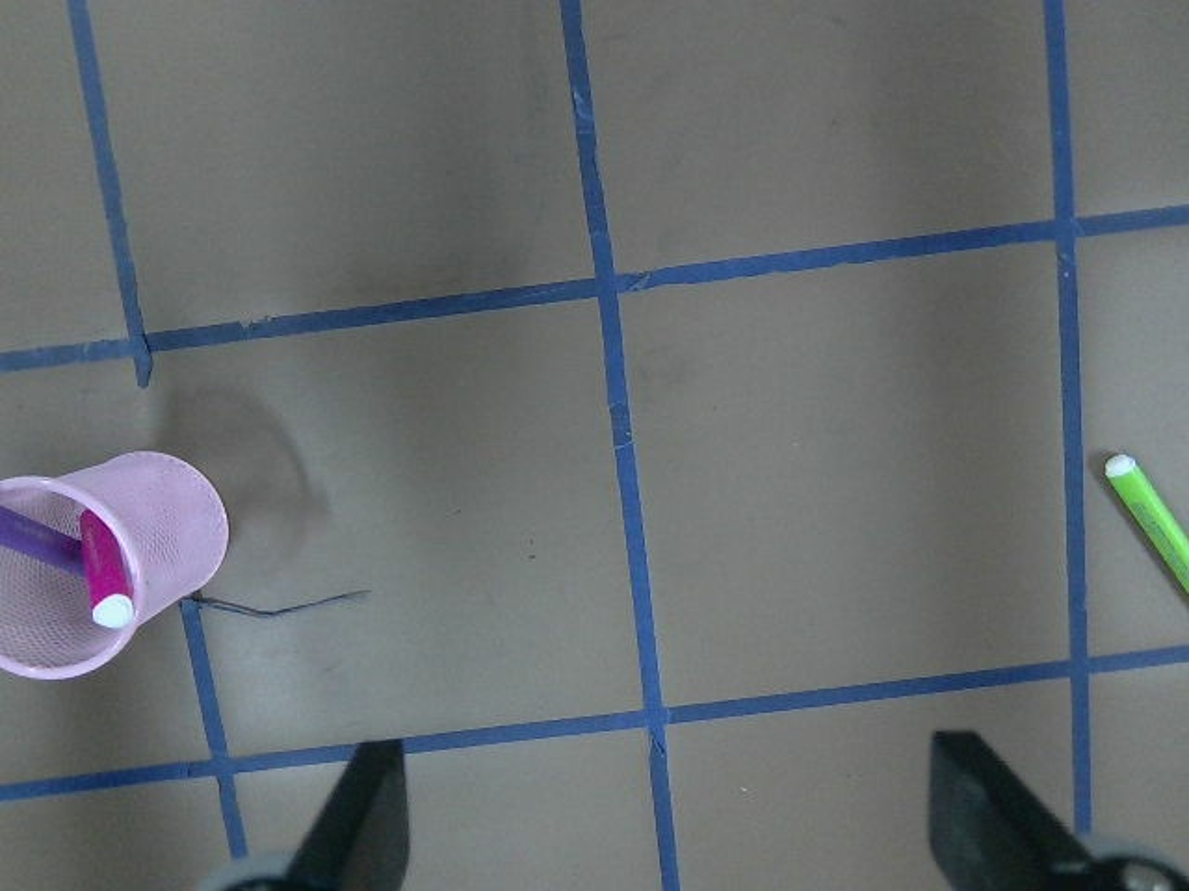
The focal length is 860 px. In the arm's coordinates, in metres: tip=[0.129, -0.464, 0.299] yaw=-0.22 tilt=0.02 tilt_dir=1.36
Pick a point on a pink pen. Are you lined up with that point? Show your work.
Pink pen: pixel (104, 574)
Where the gripper would land: (622, 502)
Offset right in the image ≈ -0.225 m
Offset up in the image ≈ -0.010 m
Image right, in the arm's axes = (cos(yaw), sin(yaw)) = (cos(-0.22), sin(-0.22)) = (0.976, -0.218)
Image up, in the arm's axes = (-sin(yaw), cos(yaw)) = (0.218, 0.976)
Move = offset right × image right + offset up × image up = -0.225 × (0.976, -0.218) + (-0.010) × (0.218, 0.976) = (-0.222, 0.039) m
Target = tip + move = (0.129, -0.464) + (-0.222, 0.039) = (-0.093, -0.425) m
Length of the move = √((-0.222)² + 0.039²) = 0.225 m
Lined up (within 0.02 m)? 0.225 ≥ 0.02, so no
